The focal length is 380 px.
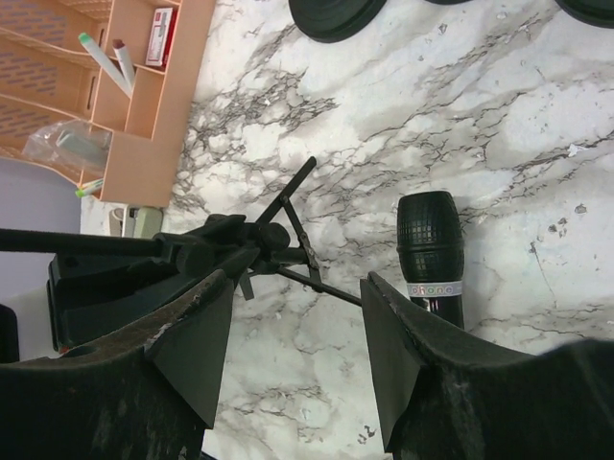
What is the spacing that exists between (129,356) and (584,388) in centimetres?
7.0

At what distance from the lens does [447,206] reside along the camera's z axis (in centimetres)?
25.0

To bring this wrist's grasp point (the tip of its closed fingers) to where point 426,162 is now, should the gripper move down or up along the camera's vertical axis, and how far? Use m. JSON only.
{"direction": "up", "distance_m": 0.074}

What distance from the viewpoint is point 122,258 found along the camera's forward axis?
24.3 cm

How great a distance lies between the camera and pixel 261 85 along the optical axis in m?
0.406

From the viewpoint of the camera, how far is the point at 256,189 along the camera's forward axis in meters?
0.404

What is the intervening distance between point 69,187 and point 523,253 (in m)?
0.762

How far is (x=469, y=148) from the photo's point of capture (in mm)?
273

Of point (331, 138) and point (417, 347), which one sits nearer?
point (417, 347)

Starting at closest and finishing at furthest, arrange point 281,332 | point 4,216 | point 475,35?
point 475,35 → point 281,332 → point 4,216

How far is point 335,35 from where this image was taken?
0.341m

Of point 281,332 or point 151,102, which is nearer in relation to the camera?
point 281,332

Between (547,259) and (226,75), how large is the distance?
14.98 inches

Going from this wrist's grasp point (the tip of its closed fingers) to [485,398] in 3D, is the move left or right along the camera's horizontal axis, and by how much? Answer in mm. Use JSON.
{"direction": "right", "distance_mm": 29}

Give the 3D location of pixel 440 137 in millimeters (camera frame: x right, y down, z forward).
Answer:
(100, -73, 286)

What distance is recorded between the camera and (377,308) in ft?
0.370

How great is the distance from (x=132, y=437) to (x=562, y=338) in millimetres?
255

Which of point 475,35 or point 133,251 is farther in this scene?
point 475,35

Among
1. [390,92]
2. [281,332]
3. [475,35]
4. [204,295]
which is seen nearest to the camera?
[204,295]

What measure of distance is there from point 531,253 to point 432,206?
73 mm

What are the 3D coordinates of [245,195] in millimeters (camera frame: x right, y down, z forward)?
(-71, -42, 415)

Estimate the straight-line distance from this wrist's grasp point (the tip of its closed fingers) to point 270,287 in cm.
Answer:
24.4

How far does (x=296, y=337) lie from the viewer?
0.364 m

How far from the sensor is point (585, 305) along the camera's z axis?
0.228m

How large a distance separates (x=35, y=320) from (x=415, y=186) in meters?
0.276

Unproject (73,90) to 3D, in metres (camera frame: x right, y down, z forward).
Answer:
(-0.412, -0.248, 0.646)

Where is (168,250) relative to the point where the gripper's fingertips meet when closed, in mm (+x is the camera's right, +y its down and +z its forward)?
(-84, -8, 89)
